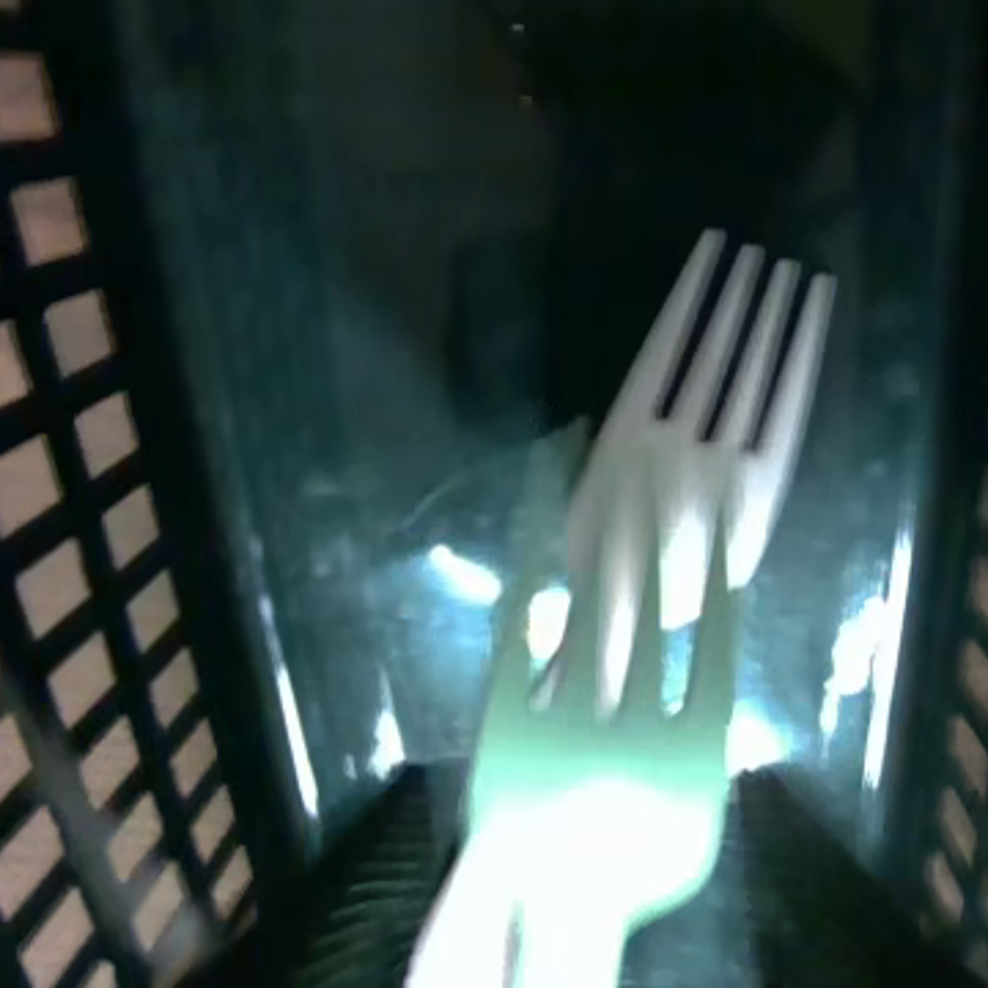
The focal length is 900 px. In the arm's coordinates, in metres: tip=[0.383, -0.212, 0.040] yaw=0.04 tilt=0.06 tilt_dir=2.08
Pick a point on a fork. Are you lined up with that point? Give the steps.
Fork: pixel (651, 429)
Going straight down, the gripper lands at: (566, 811)
Error right in the image ≈ 0.009 m
Error up in the image ≈ 0.031 m
Image right, in the arm's axes = (cos(yaw), sin(yaw)) = (cos(0.04), sin(0.04)) = (0.999, 0.040)
Image up, in the arm's axes = (-sin(yaw), cos(yaw)) = (-0.040, 0.999)
Move = error right × image right + error up × image up = 0.009 × (0.999, 0.040) + 0.031 × (-0.040, 0.999) = (0.008, 0.031) m
Target = tip + move = (0.383, -0.212) + (0.008, 0.031) = (0.391, -0.181) m
Length of the move = √(0.008² + 0.031²) = 0.032 m
Lined up (within 0.02 m)? 0.032 ≥ 0.02, so no
